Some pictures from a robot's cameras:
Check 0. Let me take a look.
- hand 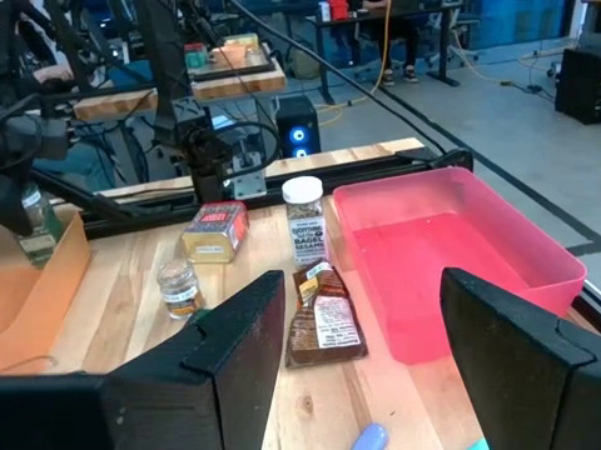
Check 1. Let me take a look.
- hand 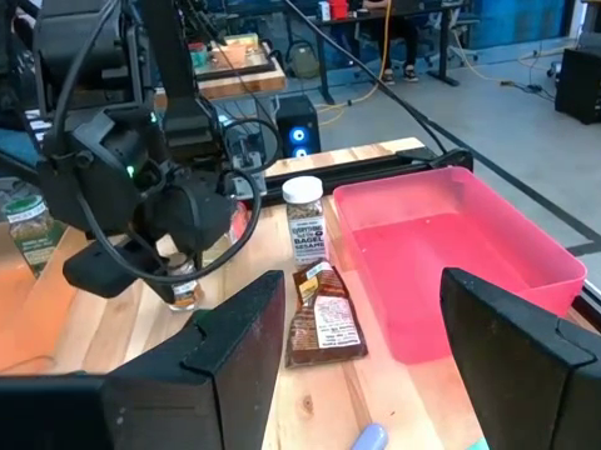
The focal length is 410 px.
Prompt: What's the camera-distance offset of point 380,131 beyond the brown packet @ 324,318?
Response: 316.1 centimeters

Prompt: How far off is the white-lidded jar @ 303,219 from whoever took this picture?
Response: 47.8 centimeters

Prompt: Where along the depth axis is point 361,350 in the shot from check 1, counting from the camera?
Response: 39.1 centimeters

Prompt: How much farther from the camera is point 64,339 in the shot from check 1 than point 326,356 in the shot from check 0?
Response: 7.7 centimeters

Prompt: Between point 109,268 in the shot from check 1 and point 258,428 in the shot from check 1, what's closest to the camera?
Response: point 258,428 in the shot from check 1

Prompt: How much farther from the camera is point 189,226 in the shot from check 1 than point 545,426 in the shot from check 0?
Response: 29.7 centimeters

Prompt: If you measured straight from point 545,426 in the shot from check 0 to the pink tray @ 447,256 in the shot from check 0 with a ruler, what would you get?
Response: 46.3 centimeters

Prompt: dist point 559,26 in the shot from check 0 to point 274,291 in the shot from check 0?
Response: 630.3 centimeters

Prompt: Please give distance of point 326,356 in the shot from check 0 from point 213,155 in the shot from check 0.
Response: 35.0 centimeters

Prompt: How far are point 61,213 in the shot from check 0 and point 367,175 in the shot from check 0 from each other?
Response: 47.0 centimeters

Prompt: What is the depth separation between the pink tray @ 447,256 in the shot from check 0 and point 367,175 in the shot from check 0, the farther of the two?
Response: 20.0 centimeters

